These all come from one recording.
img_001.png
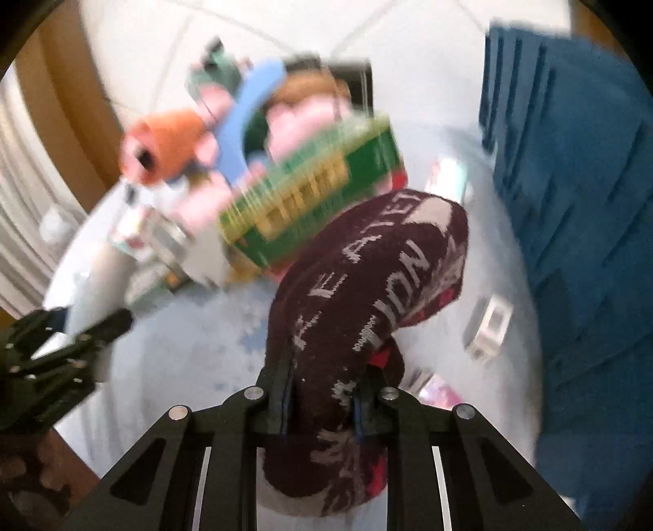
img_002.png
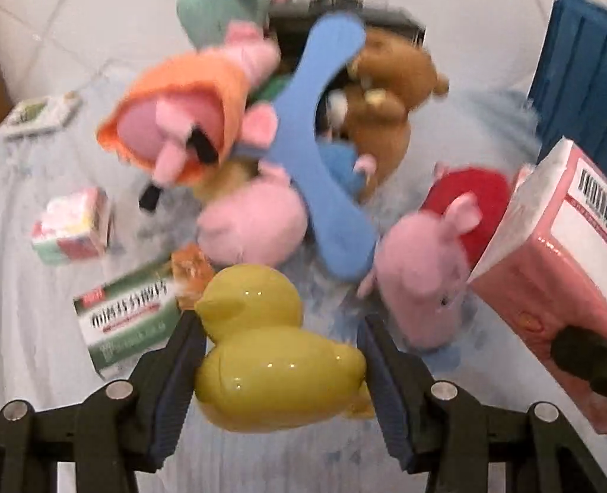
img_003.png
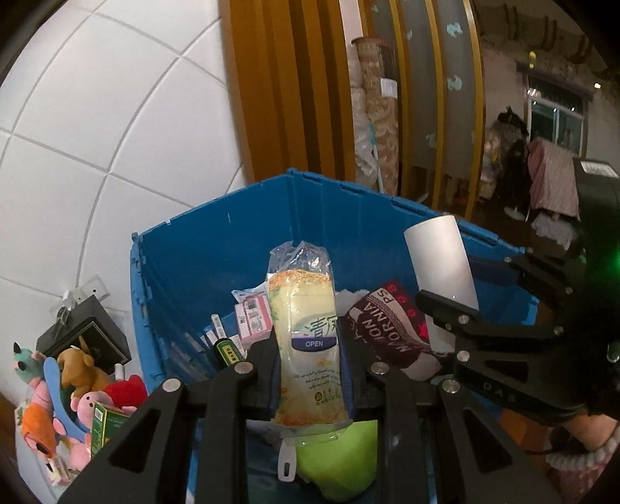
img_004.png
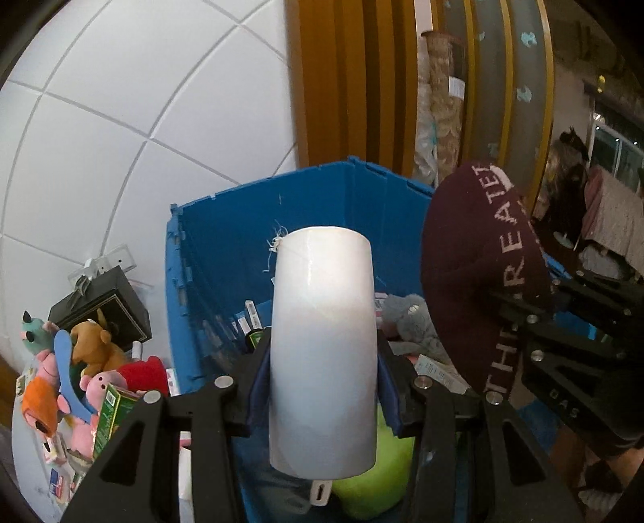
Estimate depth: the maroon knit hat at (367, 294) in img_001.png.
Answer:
8.4cm
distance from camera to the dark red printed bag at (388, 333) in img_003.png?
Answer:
32.5cm
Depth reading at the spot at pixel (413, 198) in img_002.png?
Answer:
45.1cm
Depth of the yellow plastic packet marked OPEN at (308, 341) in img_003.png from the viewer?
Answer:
9.4cm
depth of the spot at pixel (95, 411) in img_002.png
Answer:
6.5cm
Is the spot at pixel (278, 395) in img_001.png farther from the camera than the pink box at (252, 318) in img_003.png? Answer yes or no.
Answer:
No
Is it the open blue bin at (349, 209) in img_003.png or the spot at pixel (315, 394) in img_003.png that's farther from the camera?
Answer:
The open blue bin at (349, 209) in img_003.png
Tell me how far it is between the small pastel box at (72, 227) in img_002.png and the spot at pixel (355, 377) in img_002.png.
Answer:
35.1cm
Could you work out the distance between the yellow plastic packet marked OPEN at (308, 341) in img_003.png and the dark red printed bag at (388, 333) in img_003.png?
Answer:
26.8cm
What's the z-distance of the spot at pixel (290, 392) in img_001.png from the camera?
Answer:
7.8cm
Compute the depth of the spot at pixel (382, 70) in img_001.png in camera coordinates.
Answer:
45.7cm
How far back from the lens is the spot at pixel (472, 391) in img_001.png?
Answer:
20.6cm
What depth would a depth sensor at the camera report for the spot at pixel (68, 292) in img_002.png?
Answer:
33.3cm
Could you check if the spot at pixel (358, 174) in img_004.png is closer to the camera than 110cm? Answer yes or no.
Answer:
Yes
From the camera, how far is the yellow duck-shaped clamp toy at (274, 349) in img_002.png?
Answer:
10.2cm
